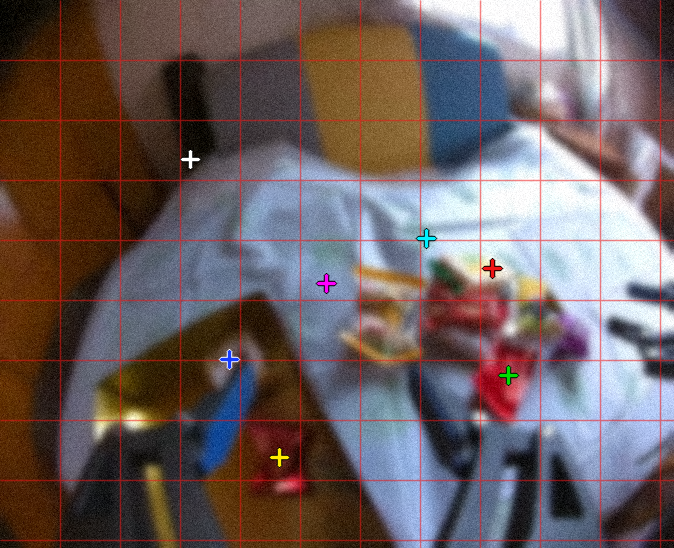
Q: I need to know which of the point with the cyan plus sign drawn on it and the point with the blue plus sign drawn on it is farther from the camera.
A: The point with the cyan plus sign drawn on it is deeper.
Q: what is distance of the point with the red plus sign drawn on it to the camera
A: Around 0.245 metres.
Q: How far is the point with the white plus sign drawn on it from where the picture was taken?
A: About 0.871 metres from the camera.
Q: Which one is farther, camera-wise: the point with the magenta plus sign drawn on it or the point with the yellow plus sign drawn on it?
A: Farther: the point with the magenta plus sign drawn on it
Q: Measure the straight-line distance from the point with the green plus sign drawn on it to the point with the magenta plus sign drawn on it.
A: About 0.218 metres.
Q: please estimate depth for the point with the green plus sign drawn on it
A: The point with the green plus sign drawn on it sits about 0.180 metres away.
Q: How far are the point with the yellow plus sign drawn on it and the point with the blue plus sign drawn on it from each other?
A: Close to 0.109 metres.
